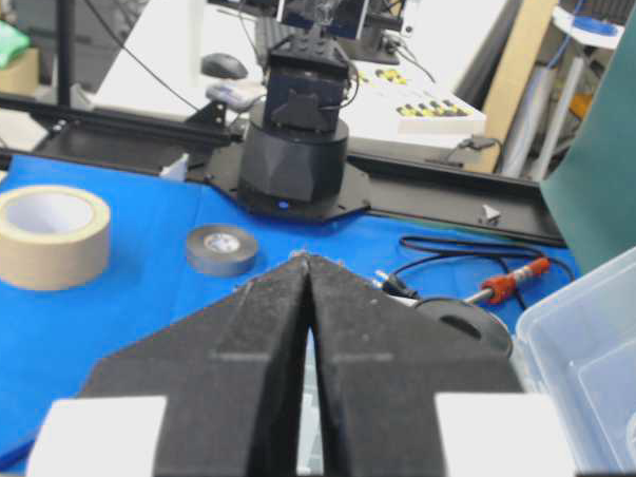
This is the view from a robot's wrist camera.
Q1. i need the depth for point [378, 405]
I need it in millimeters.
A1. approximately 79 millimeters

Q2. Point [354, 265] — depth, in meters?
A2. approximately 0.727 meters

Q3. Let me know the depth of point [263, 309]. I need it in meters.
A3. approximately 0.108 meters

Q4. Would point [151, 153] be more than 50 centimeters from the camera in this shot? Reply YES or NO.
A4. YES

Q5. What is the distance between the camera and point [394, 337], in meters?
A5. approximately 0.099 meters

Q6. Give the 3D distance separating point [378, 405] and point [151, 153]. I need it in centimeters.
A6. approximately 90.5 centimeters

